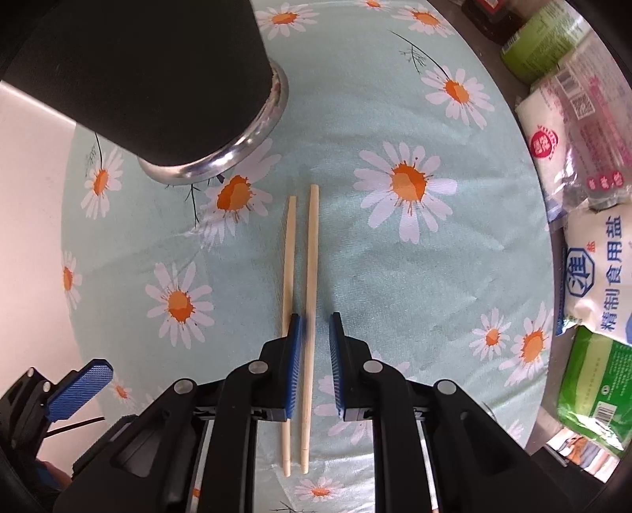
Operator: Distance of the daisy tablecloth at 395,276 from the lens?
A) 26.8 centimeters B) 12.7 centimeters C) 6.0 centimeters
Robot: B
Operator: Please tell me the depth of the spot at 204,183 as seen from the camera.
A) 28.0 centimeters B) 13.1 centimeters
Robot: B
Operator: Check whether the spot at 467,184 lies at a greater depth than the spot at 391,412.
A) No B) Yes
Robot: B
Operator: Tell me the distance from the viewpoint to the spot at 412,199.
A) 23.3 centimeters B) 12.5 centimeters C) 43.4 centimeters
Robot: B
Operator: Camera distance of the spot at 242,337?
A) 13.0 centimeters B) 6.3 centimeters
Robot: A
